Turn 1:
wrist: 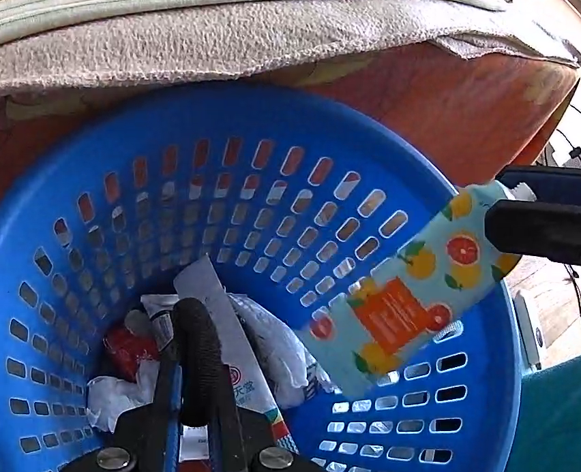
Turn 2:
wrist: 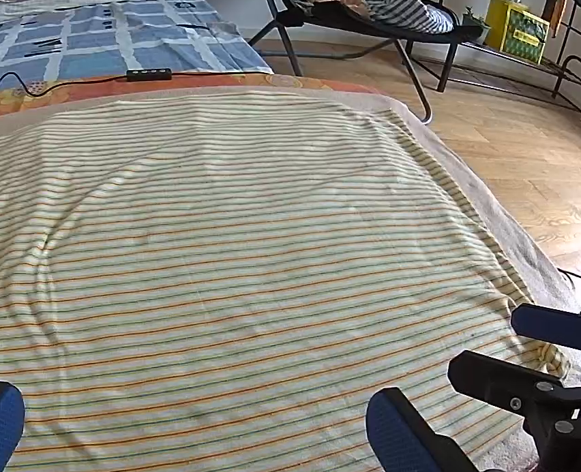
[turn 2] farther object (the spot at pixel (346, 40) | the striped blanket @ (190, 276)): spot at pixel (346, 40)
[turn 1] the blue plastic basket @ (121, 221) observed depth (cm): 23
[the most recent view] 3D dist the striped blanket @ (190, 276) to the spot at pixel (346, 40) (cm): 189
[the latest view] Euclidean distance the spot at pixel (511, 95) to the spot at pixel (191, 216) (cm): 239
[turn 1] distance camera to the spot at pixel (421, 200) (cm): 22
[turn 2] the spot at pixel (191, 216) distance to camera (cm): 35
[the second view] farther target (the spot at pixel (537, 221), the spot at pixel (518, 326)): spot at pixel (537, 221)
